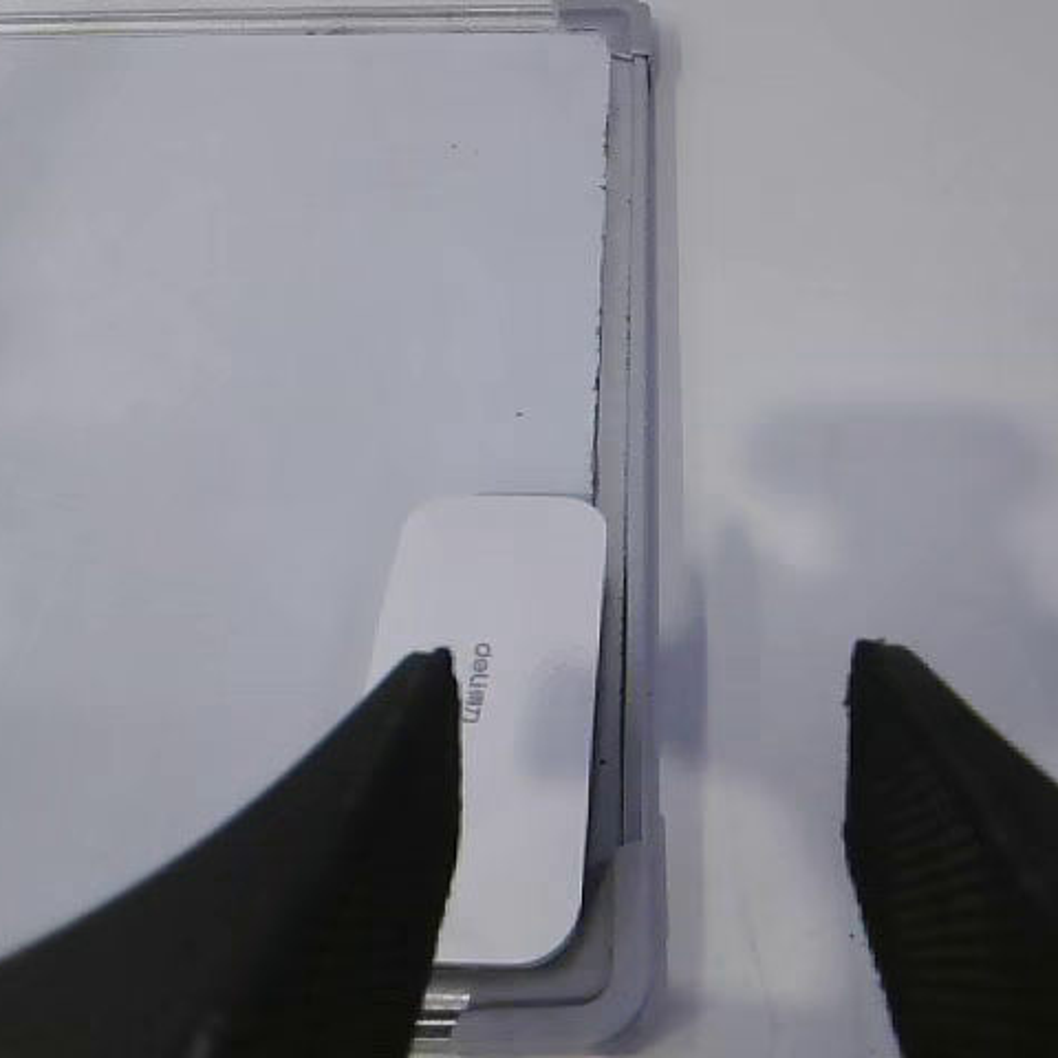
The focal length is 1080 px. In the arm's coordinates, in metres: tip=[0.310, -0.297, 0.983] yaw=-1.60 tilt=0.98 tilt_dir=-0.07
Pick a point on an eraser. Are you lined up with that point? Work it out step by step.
Eraser: at (501, 686)
Where the gripper would land if lowered vertically: (594, 962)
Gap right in the image ~ -0.027 m
Gap up in the image ~ 0.064 m
Image right, in the arm's axes = (cos(yaw), sin(yaw)) = (cos(-1.60), sin(-1.60)) = (-0.029, -1.000)
Image up, in the arm's axes = (-sin(yaw), cos(yaw)) = (1.000, -0.029)
Move = gap right * image right + gap up * image up = -0.027 * (-0.029, -1.000) + 0.064 * (1.000, -0.029) = (0.065, 0.025) m
Goal = tip + move = (0.310, -0.297) + (0.065, 0.025) = (0.375, -0.272) m
Length of the move = sqrt(0.065**2 + 0.025**2) = 0.070 m
Lined up (within 0.02 m)? 0.070 >= 0.02, so no
